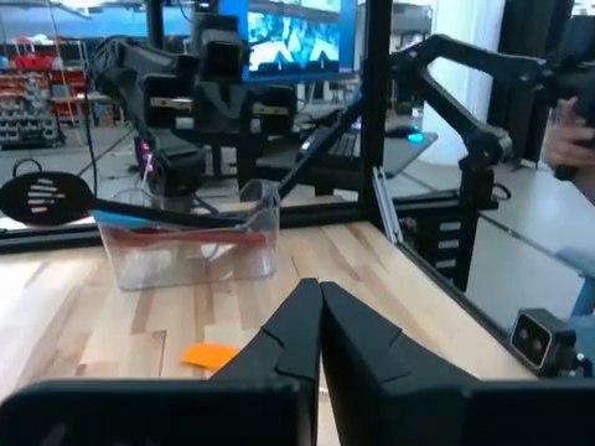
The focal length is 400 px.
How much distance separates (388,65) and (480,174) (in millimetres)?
321

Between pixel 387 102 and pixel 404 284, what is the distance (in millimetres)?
314

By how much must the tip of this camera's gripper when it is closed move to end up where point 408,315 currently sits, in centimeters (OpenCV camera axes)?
(13.0, 9.4, 38.9)

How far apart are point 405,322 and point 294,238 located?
0.292m

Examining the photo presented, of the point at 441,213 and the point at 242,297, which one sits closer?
the point at 242,297

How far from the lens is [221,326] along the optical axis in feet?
1.572

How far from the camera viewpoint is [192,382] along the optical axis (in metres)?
0.036

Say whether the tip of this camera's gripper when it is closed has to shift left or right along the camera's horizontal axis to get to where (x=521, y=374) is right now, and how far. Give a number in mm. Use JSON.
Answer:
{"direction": "right", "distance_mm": 214}

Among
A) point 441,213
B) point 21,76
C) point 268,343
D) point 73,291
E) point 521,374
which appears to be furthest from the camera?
point 21,76

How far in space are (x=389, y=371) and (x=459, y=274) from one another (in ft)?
3.020

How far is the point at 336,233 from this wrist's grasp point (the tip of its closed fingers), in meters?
0.640

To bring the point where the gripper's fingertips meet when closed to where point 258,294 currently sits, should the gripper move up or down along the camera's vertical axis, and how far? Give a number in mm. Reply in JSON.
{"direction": "down", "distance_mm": 78}

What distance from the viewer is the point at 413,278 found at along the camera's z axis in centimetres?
58.5

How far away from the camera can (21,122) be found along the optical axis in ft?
13.289

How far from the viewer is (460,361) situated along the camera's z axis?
420 millimetres

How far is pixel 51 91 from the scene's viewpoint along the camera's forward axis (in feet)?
13.203

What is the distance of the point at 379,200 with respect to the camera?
2.403 ft

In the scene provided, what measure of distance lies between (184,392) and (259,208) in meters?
0.548

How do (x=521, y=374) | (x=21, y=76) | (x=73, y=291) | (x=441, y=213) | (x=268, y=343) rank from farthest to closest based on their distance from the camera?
(x=21, y=76) > (x=441, y=213) > (x=73, y=291) > (x=521, y=374) > (x=268, y=343)

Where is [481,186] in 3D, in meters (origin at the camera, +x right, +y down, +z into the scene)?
(0.380, -0.075, 0.841)

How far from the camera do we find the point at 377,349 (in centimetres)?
6.8

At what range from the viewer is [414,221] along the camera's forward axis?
843 mm

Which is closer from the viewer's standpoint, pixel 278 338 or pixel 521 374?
pixel 278 338

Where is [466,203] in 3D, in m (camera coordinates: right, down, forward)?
(0.354, -0.040, 0.852)

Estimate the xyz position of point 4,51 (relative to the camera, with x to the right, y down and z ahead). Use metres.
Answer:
(-2.911, -1.706, 3.850)

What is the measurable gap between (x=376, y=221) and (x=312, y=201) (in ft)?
0.456

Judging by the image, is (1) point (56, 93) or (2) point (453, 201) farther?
(1) point (56, 93)
